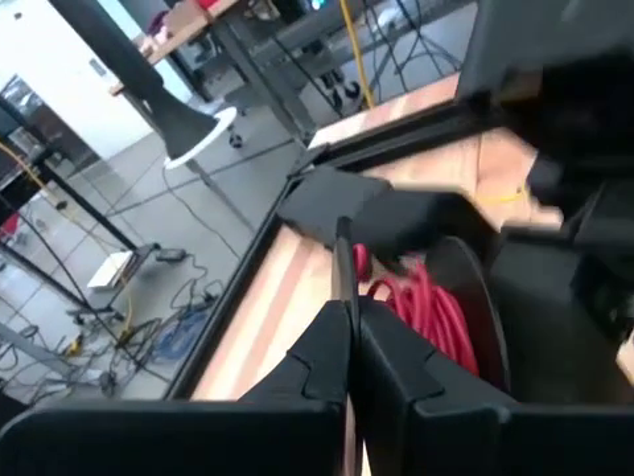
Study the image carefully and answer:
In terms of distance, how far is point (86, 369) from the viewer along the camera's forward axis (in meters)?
2.330

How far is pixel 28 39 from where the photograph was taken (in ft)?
16.574

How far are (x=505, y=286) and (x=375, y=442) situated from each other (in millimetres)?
55

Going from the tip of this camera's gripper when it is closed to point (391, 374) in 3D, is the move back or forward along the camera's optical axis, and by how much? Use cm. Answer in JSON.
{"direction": "back", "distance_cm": 4.1}

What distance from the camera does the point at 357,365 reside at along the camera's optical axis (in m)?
0.086

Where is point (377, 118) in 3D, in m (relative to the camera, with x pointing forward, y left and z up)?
(0.658, -0.092, 0.183)

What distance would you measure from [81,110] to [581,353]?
6.286 meters

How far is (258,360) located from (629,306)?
0.360m

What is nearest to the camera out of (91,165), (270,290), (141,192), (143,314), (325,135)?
(270,290)

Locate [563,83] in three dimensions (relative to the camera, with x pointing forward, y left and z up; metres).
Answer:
(0.082, -0.047, 0.030)

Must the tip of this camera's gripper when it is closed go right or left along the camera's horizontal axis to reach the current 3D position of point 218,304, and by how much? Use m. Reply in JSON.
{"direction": "left", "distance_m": 0.126}

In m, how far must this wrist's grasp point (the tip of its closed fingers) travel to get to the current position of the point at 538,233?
0.054

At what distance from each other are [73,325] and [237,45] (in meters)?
2.108

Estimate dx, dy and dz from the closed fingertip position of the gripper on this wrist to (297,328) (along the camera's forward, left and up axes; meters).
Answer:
(0.311, 0.028, -0.069)

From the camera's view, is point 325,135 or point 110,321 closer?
point 325,135

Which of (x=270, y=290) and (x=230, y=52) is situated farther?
(x=230, y=52)

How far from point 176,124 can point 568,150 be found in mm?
1823

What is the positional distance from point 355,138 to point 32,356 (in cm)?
239.7

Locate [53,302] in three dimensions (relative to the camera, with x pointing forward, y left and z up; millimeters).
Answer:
(3302, 2065, -501)

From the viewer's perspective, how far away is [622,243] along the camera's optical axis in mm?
93

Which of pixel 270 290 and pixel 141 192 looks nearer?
pixel 270 290

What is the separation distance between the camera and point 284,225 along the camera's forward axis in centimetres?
58.6

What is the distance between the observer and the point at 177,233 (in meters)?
3.064

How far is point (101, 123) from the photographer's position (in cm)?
546.8

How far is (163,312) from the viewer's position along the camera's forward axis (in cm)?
231.9

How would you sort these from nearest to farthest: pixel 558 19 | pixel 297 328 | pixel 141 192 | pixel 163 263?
pixel 558 19, pixel 297 328, pixel 163 263, pixel 141 192

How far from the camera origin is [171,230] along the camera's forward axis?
319.8 cm
